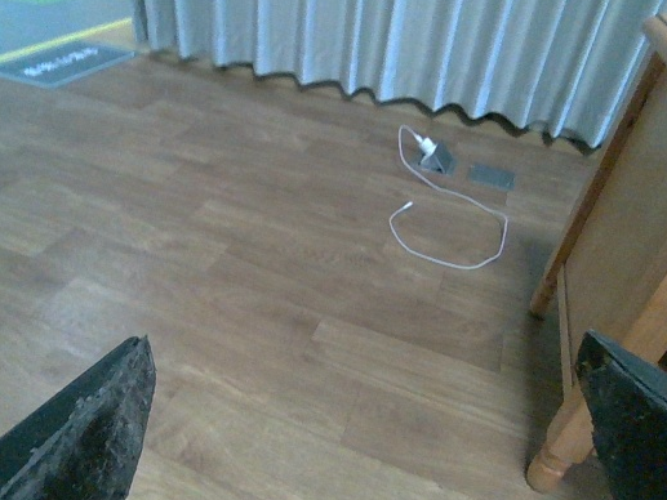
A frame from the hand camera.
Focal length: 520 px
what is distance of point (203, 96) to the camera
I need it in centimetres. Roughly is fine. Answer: 168
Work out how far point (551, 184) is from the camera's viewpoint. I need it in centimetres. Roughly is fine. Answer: 142
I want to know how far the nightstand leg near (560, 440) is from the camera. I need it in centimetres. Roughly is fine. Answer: 61
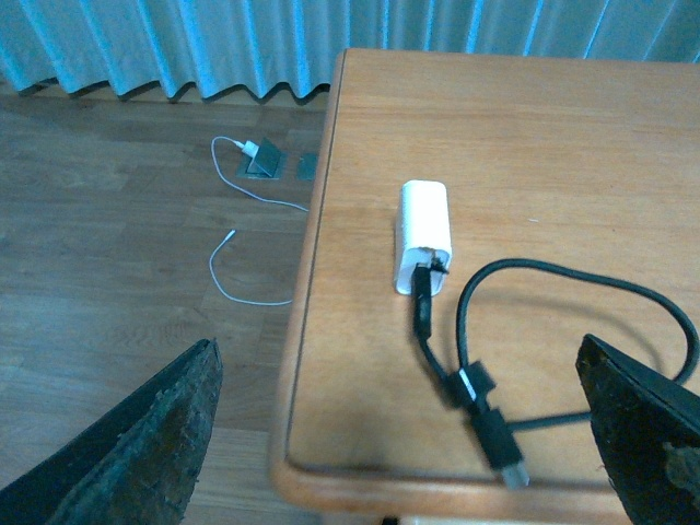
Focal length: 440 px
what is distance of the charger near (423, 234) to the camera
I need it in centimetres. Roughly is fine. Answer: 21
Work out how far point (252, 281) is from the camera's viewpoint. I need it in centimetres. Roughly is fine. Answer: 90
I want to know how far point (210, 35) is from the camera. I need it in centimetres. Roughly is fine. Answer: 124
